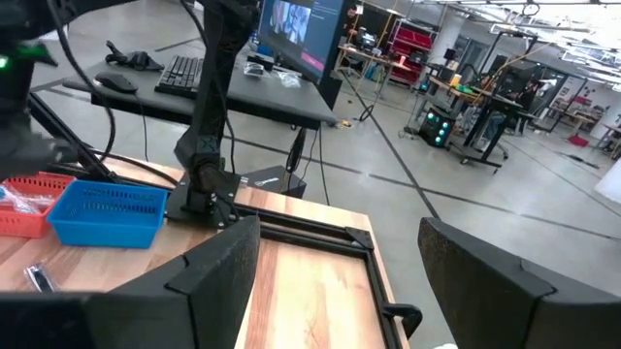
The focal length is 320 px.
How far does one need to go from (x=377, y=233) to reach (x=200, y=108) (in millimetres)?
2064

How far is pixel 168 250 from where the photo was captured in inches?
21.53

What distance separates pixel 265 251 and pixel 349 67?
565.2 centimetres

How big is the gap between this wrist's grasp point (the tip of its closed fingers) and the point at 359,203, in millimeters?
2607

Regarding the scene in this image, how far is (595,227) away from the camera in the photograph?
12.415 ft

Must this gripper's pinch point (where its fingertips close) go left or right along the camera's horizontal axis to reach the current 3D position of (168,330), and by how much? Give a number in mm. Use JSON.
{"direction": "left", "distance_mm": 34}

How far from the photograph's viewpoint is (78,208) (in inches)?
21.74

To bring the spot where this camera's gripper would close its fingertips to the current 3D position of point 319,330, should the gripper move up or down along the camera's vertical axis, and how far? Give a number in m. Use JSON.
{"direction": "down", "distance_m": 0.230}

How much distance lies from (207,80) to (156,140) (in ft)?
7.447

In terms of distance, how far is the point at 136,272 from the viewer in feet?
1.604

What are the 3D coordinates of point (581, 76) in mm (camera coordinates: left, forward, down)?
(-4353, 5003, -1585)

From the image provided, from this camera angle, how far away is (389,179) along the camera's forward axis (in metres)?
3.254

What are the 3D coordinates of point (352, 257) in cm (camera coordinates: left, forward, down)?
(-9.2, 68.0, 17.8)

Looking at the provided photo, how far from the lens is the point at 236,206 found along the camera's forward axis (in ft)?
2.260

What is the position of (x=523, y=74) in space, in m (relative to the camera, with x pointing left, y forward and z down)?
(-2.571, 3.762, -1.215)

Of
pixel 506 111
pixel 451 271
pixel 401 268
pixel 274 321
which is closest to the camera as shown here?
pixel 451 271

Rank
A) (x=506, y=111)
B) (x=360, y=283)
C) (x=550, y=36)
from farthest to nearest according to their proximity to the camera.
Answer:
(x=550, y=36) > (x=506, y=111) > (x=360, y=283)

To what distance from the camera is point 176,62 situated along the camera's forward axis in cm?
119.1

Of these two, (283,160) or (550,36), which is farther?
(550,36)

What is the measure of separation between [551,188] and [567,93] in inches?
75.17

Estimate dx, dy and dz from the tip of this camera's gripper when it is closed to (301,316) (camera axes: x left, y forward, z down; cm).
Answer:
(2.5, 40.5, 21.4)

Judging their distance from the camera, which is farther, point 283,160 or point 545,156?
point 545,156

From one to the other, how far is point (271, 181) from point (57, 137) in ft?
4.544

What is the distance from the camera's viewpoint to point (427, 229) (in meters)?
0.100

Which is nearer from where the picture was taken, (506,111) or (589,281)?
(589,281)

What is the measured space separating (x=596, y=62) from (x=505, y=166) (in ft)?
7.128

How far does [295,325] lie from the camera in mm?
497
